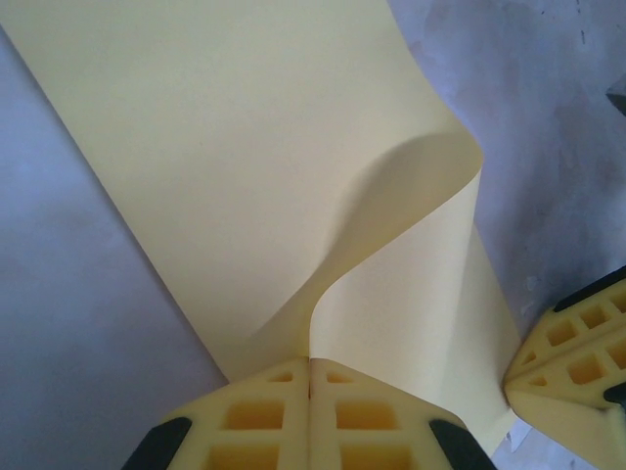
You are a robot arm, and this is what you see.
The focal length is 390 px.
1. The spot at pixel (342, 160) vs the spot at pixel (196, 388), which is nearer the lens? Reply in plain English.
Out of the spot at pixel (342, 160) and the spot at pixel (196, 388), closest to the camera is the spot at pixel (196, 388).
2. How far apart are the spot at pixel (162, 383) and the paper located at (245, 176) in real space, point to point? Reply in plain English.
Taking depth into account, the spot at pixel (162, 383) and the paper located at (245, 176) are 51 mm apart.
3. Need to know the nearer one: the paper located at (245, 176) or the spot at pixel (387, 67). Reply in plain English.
Of the spot at pixel (387, 67) and the paper located at (245, 176), the one nearer the lens is the paper located at (245, 176).
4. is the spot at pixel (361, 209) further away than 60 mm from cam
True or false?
true
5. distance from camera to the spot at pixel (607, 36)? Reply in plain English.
The z-distance from the camera to the spot at pixel (607, 36) is 191 mm.
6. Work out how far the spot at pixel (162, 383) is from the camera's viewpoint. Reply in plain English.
The spot at pixel (162, 383) sits 84 mm from the camera.
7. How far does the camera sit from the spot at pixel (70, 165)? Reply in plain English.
Along the camera's viewing axis, the spot at pixel (70, 165) is 76 mm out.
